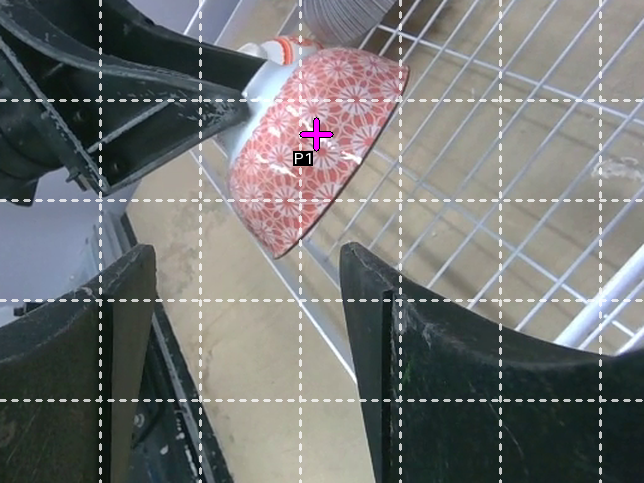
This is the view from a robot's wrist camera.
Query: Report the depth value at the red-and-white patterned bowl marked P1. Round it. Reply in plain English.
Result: Depth: 20 centimeters.
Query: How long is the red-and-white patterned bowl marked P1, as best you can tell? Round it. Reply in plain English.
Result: Estimated 9 centimeters.
